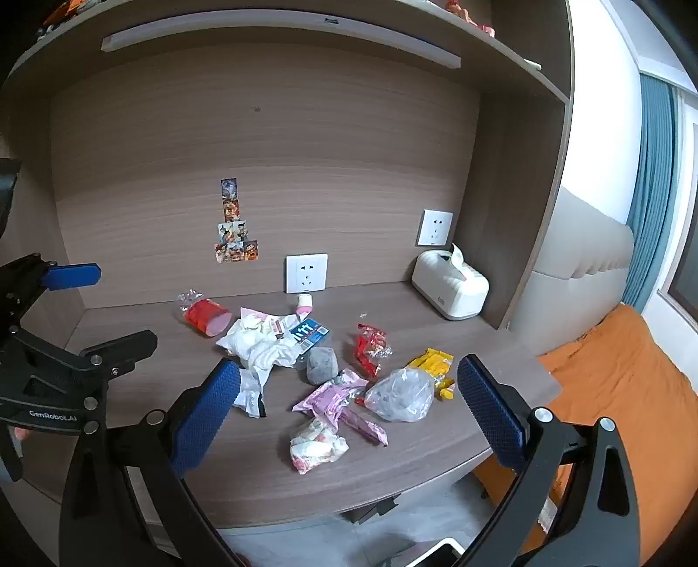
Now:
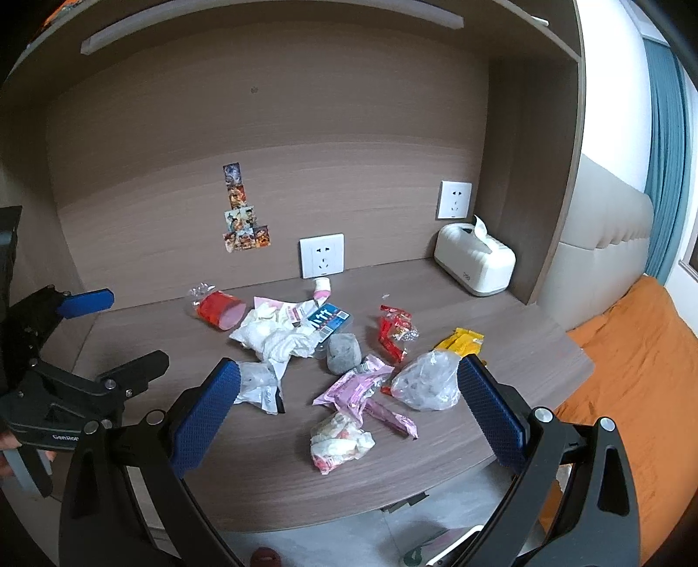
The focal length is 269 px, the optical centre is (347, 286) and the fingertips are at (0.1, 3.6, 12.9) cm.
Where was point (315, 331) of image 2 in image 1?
[297, 343]
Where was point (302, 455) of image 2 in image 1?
[281, 456]
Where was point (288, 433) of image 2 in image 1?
[268, 435]
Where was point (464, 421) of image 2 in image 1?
[434, 431]
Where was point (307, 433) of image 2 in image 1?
[286, 436]
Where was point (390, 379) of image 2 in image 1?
[364, 392]
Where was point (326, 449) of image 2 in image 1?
[304, 450]
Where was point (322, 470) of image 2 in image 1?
[300, 470]
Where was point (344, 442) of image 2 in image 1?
[321, 445]
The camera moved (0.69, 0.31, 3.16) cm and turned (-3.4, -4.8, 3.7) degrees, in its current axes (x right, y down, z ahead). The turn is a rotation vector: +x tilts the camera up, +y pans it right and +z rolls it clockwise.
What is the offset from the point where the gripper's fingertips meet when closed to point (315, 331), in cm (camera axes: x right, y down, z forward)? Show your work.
In image 1: (297, 343)
Lens distortion: small
With the camera's turn undone = (297, 343) rotated by (3.4, 4.8, -3.7) degrees = (324, 328)
Disparity in x = 324 - 315 = 9 px, too small to triangulate
Estimated depth ≈ 36.9 cm
Right of the camera = (x - centre x) * depth / focal length = (315 - 347) * 36.9 / 269 = -4.4 cm
Down from the camera = (y - centre y) * depth / focal length = (331 - 286) * 36.9 / 269 = 6.2 cm
From the fingertips = (right, down, depth) - fingertips = (-4.4, 6.2, 36.9) - (0.1, 3.6, 12.9) = (-4.5, 2.6, 24.0) cm
Between the fingers? no
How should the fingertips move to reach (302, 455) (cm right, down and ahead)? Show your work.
In image 1: (281, 456)
Lens distortion: too large to triangulate
Estimated depth ≈ 25.1 cm
Right of the camera ≈ -5.0 cm
Down from the camera ≈ 18.7 cm
From the fingertips = (right, down, depth) - fingertips = (-5.0, 18.7, 25.1) - (0.1, 3.6, 12.9) = (-5.1, 15.1, 12.2) cm
Between the fingers? no
